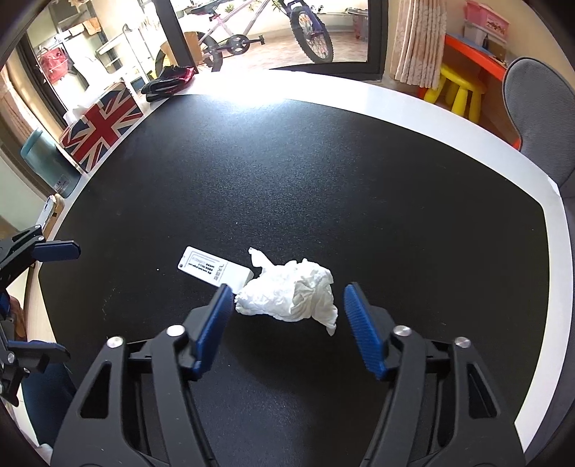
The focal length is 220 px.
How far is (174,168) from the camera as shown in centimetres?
22.1

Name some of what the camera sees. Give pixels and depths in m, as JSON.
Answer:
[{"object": "crumpled tissue", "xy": [290, 292], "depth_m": 0.109}]

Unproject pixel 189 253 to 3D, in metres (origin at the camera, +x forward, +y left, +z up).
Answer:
(0.154, 0.073, -0.015)

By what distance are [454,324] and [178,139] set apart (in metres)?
0.35

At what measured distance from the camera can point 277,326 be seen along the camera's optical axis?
0.13 metres

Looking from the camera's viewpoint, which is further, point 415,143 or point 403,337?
point 415,143

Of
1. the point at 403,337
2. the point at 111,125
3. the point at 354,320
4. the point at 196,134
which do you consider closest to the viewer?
the point at 403,337

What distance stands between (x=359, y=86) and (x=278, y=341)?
0.32 meters

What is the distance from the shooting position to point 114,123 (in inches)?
11.17

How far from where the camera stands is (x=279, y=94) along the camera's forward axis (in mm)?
262

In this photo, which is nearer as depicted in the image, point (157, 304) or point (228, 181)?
point (157, 304)

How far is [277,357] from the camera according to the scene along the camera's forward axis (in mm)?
122

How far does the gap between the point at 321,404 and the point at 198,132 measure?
307mm

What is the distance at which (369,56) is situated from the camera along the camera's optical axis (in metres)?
0.91

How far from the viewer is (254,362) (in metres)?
0.12

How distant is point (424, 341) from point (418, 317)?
6.7 cm

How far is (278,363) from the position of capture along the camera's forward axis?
12.1cm

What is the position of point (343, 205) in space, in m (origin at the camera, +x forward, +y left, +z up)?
(0.166, -0.043, 0.022)
